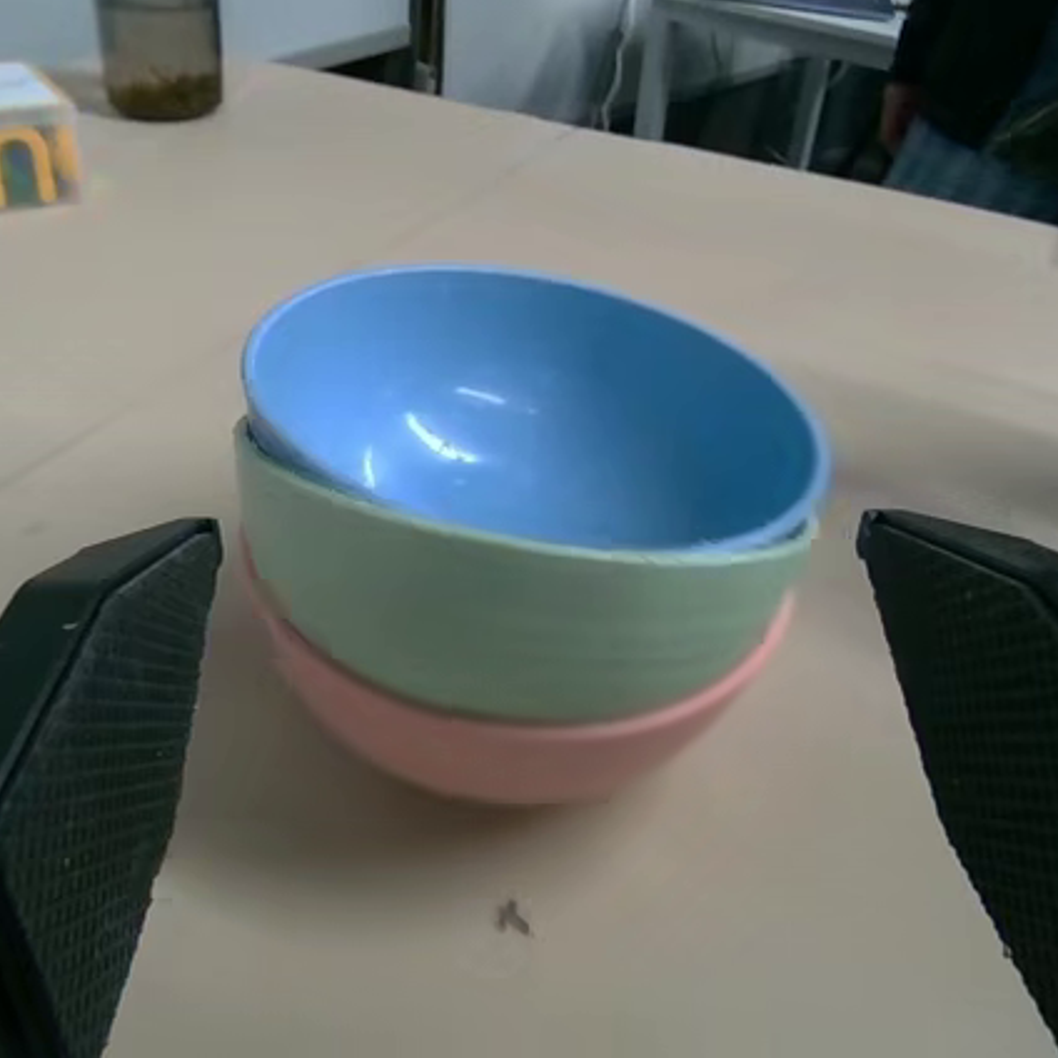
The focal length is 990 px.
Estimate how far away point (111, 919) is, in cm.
7.4
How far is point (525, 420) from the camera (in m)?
0.291
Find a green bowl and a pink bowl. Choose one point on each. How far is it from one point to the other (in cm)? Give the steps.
Green bowl: at (480, 610), depth ~ 18.1 cm
Pink bowl: at (480, 739), depth ~ 19.6 cm
Gap in the image plane ~ 2.8 cm
Depth gap = 19.6 - 18.1 = 1.5 cm
Distance = sqrt(gap in the image plane**2 + depth gap**2) = sqrt(2.8**2 + 1.5**2) = 3.2 cm
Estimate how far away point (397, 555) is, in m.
0.181
